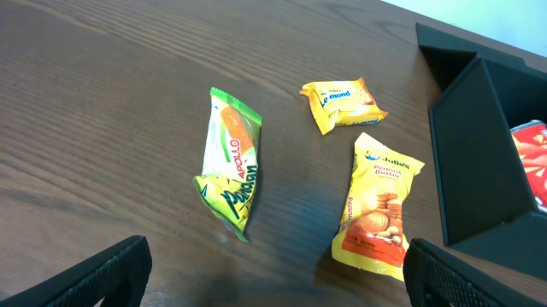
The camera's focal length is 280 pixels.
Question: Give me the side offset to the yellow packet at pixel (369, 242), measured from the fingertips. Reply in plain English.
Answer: Measured sideways from the fingers, the position of the yellow packet at pixel (369, 242) is 0.068 m to the right.

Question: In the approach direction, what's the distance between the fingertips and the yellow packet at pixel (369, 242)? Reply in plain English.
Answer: In the pointing direction, the distance still to close between the jaws and the yellow packet at pixel (369, 242) is 0.079 m.

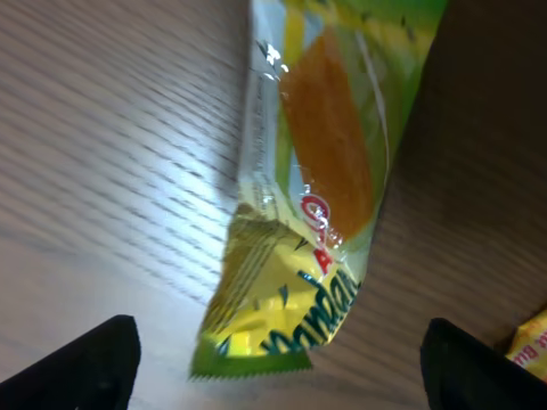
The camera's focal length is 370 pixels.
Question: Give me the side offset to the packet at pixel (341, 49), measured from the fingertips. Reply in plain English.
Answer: Measured sideways from the fingers, the position of the packet at pixel (341, 49) is 0.015 m to the right.

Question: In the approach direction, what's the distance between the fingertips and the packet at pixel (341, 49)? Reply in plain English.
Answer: In the pointing direction, the distance still to close between the jaws and the packet at pixel (341, 49) is 0.018 m.

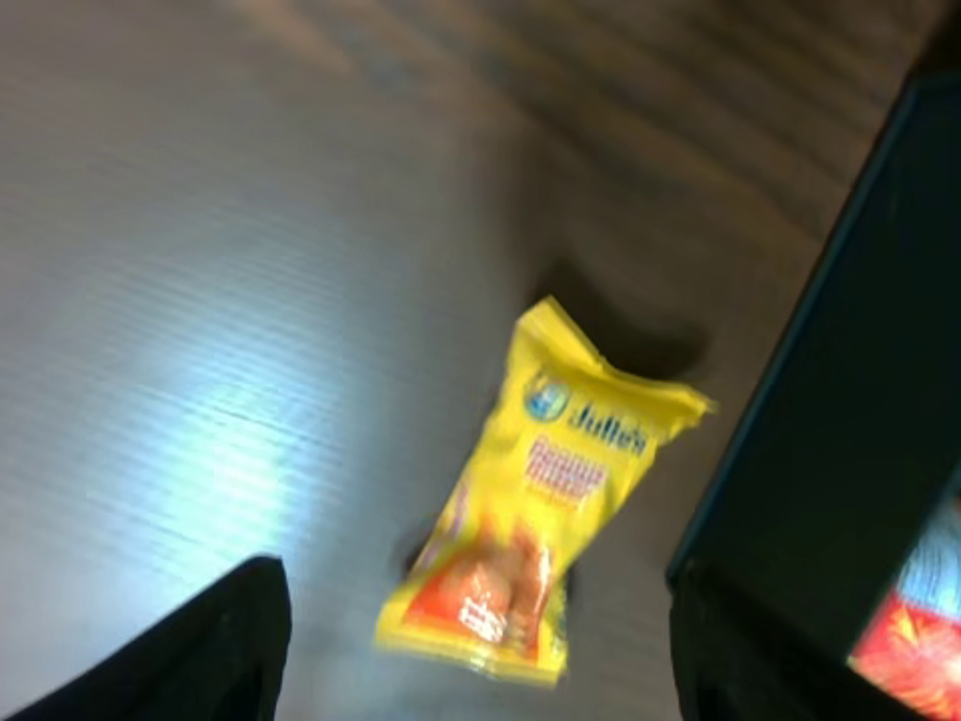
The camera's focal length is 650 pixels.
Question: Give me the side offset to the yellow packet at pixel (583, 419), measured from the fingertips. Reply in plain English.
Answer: Measured sideways from the fingers, the position of the yellow packet at pixel (583, 419) is 0.032 m to the right.

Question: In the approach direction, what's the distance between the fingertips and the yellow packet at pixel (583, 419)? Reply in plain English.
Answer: In the pointing direction, the distance still to close between the jaws and the yellow packet at pixel (583, 419) is 0.090 m.

